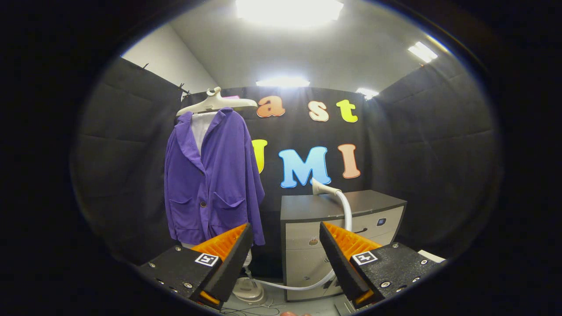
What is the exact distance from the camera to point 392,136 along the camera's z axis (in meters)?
0.905

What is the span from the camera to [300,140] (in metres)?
1.024

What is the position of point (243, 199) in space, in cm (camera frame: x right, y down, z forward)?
(-13.6, 13.1, 43.2)

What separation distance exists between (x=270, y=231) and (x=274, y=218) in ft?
0.388

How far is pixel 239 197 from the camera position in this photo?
432 mm

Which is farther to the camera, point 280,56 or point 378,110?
point 280,56

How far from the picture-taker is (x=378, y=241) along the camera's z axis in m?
0.414

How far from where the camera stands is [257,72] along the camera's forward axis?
2456mm

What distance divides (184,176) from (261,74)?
314.4cm

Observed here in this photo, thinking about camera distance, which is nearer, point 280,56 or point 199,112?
point 199,112

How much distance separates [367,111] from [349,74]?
2.173 m

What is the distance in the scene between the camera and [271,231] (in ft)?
2.888

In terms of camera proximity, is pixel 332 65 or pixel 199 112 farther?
pixel 332 65

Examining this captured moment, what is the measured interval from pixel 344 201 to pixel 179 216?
0.597m

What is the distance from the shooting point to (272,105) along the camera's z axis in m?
1.063

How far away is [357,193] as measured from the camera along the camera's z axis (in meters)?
0.654

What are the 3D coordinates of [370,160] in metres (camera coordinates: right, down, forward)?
(0.706, -0.026, 1.048)

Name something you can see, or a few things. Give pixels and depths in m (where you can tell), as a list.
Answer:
- purple jacket (213,175): 0.414 m
- grey cabinet (304,231): 0.405 m
- pale hanger (215,103)
